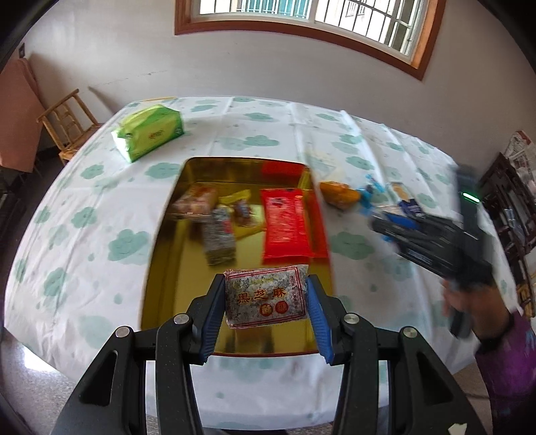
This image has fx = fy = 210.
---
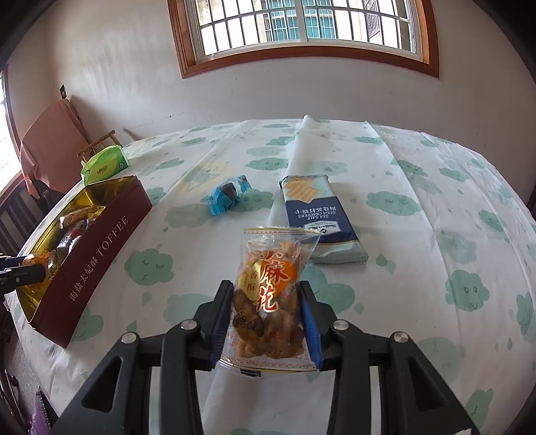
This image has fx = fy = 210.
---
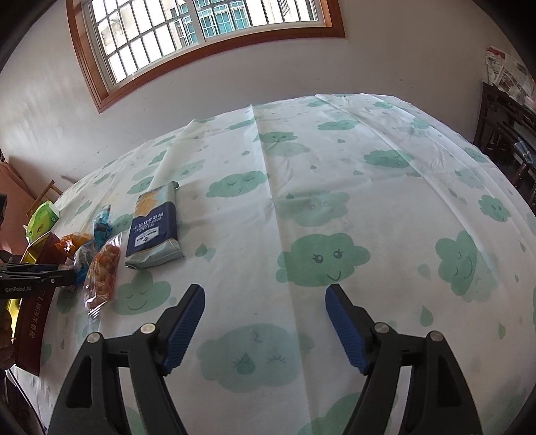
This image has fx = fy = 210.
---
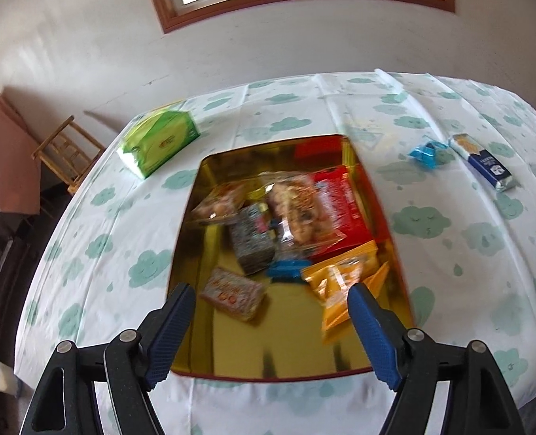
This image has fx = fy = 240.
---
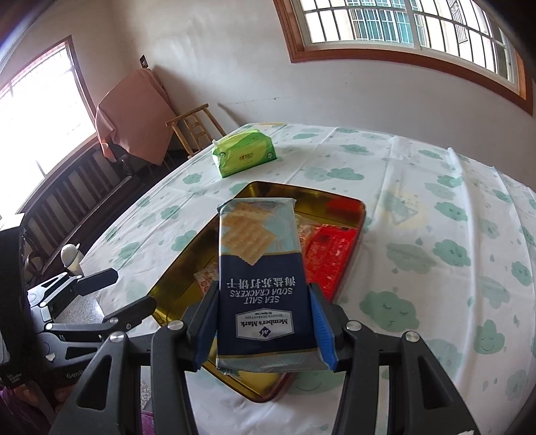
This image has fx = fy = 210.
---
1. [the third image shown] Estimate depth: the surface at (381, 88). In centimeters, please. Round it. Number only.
88
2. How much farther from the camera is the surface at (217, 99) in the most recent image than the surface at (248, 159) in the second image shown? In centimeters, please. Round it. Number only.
117
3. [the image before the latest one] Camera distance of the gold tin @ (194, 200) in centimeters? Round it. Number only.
24
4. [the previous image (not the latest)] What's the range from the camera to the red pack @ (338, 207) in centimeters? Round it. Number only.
24
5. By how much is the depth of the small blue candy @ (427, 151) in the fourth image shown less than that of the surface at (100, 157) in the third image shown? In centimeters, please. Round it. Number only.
82
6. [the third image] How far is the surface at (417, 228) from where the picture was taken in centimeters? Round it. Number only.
14
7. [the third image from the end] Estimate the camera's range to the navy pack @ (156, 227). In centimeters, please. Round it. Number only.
18
